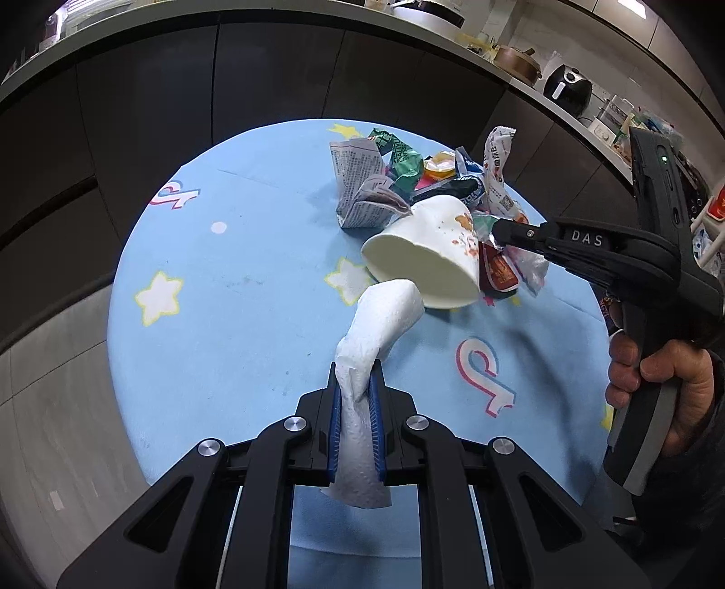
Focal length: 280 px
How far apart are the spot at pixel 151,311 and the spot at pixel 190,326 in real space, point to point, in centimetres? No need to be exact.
approximately 3 centimetres
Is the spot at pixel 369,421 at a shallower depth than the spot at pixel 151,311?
yes
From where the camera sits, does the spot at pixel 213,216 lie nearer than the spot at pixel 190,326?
no
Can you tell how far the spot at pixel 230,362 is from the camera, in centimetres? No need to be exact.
approximately 14 centimetres
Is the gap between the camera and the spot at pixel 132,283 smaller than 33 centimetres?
yes
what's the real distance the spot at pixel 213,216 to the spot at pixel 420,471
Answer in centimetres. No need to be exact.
approximately 22 centimetres
